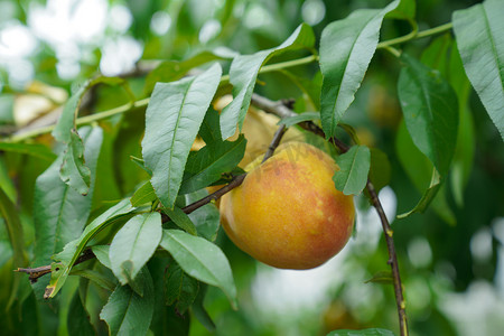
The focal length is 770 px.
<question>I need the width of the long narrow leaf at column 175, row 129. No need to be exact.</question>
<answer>About 3 cm across.</answer>
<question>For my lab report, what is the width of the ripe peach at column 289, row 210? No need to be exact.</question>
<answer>roughly 7 cm</answer>
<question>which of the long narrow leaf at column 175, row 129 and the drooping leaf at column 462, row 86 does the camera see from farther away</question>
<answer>The drooping leaf is further.</answer>
